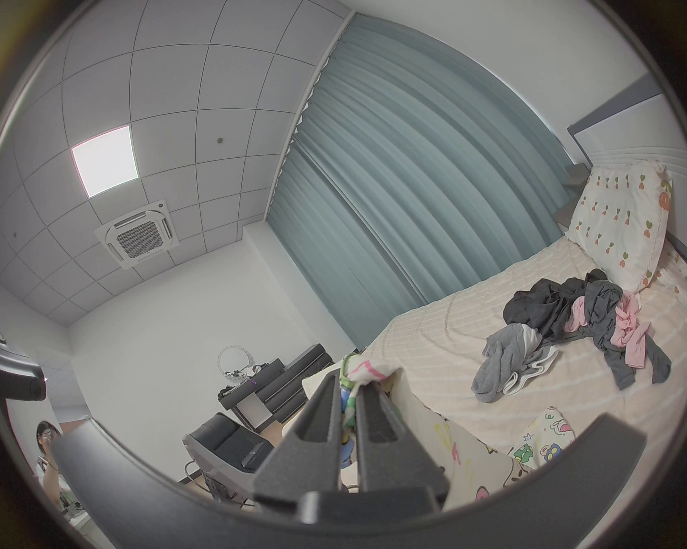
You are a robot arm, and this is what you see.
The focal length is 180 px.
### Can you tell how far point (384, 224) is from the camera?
~1.76 metres

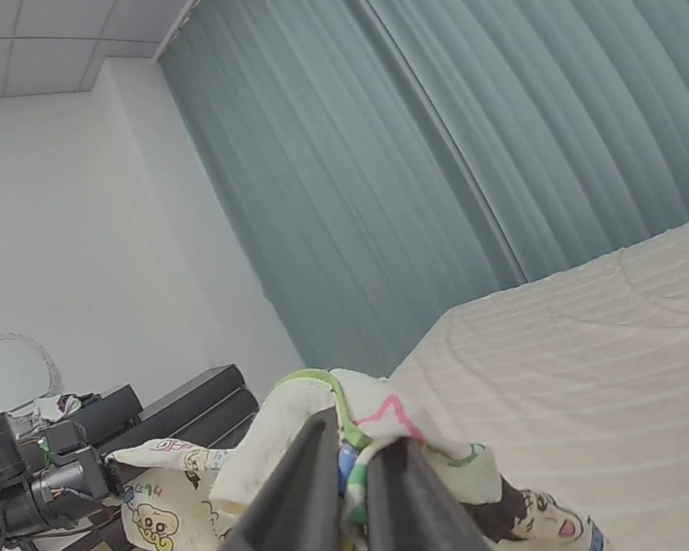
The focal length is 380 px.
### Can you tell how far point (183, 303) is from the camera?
~2.48 metres

